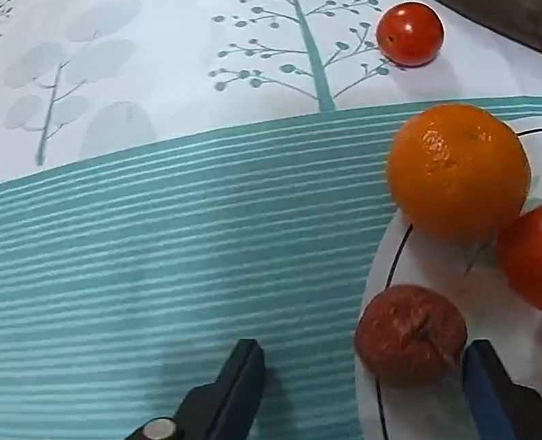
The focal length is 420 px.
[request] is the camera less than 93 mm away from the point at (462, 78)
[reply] No
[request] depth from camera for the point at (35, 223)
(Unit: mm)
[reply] 153
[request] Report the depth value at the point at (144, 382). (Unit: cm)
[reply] 12.6
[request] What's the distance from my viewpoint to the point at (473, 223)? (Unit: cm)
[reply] 10.9
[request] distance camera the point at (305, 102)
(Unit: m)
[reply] 0.158
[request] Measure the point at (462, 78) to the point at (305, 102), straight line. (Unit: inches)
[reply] 2.6
